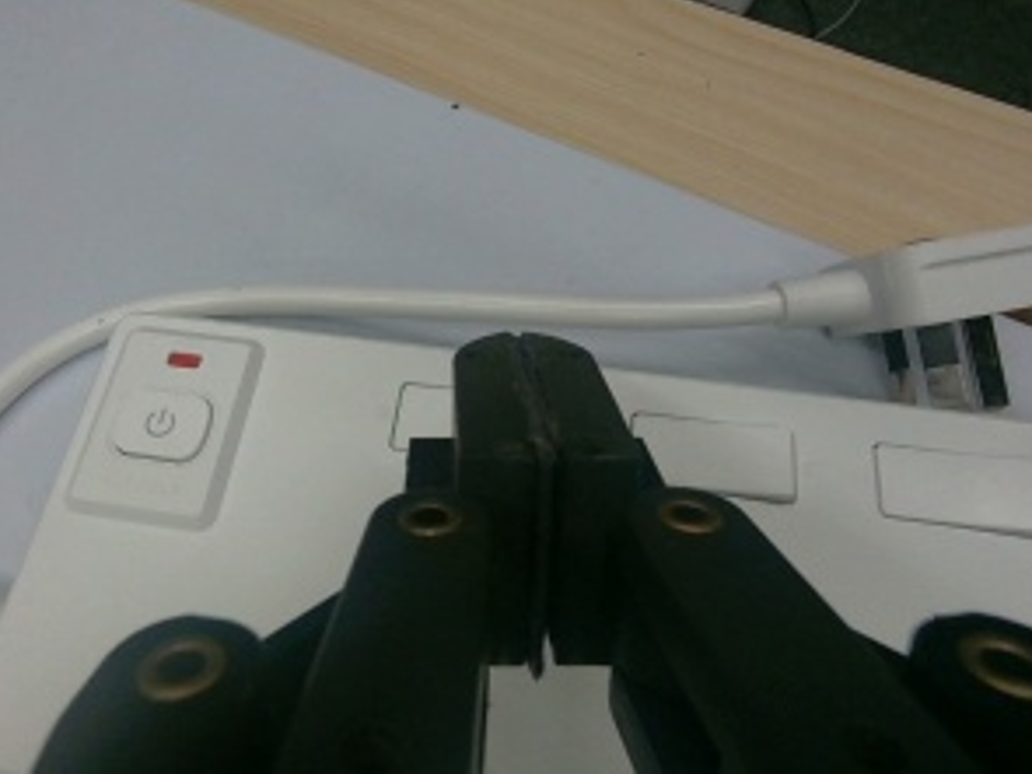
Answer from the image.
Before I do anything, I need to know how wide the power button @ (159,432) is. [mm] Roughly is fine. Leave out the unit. 12
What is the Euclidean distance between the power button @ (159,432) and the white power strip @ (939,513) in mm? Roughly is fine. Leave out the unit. 141
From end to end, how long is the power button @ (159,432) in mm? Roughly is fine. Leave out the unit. 18
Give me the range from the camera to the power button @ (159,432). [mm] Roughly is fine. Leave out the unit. 142
